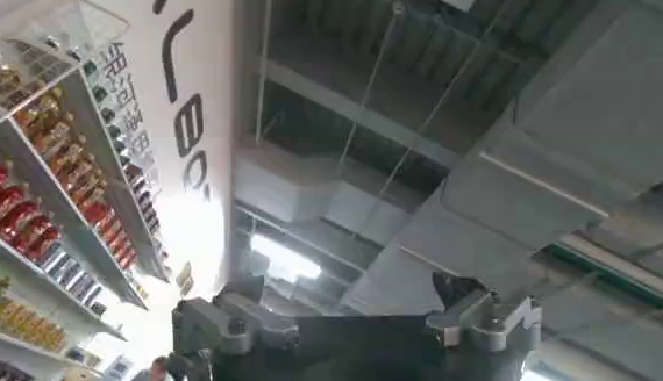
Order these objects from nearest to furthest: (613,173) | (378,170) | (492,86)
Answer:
(613,173) → (492,86) → (378,170)

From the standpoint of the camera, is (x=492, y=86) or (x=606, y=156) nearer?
(x=606, y=156)

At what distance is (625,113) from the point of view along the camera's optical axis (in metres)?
2.00

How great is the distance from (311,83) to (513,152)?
2099 millimetres

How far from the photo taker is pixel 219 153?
16.252 feet

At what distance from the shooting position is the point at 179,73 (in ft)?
10.04

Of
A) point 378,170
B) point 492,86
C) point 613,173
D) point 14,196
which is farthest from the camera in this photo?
point 378,170

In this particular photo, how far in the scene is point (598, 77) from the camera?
1916 mm

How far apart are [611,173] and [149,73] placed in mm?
3103

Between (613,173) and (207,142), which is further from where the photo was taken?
(207,142)

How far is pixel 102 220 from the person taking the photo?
2.49m

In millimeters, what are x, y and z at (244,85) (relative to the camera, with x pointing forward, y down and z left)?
(4518, -1232, 1015)

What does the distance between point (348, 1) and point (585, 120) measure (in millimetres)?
2496

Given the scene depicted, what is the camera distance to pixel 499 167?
2.67 m

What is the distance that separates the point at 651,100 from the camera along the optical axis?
1.90 metres

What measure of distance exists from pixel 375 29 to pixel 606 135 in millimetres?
2409

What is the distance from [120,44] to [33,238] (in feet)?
3.89

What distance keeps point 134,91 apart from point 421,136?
7.918 ft

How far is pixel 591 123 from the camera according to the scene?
2.13 metres

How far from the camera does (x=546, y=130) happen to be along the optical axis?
2.29 metres

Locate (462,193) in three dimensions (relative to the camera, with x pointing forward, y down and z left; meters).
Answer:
(3.093, 0.023, -1.054)

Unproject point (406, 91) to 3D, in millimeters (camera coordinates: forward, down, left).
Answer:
(3907, -1008, -762)
